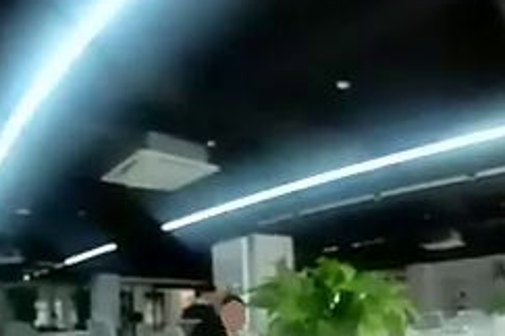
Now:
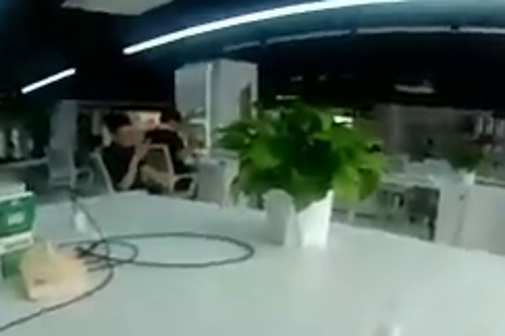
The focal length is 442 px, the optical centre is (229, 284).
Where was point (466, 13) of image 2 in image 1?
[480, 157]
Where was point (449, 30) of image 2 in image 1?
[467, 178]
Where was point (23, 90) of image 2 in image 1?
[67, 261]
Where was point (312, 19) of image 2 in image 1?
[338, 187]
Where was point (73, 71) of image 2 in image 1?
[115, 246]
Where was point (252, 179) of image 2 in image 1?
[282, 335]
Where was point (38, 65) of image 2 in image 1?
[81, 237]
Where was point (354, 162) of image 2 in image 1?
[377, 308]
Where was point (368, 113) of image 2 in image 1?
[402, 275]
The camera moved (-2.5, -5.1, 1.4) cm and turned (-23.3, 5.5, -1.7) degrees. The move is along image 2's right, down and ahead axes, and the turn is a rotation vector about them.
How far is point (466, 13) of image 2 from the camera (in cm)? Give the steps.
Same point in image 1: (480, 157)
Lens distortion: too large to triangulate
Depth by eye ≈ 321.5 cm
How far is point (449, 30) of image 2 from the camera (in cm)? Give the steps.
Same point in image 1: (467, 178)
Lens distortion: too large to triangulate
Depth by eye ≈ 368.5 cm
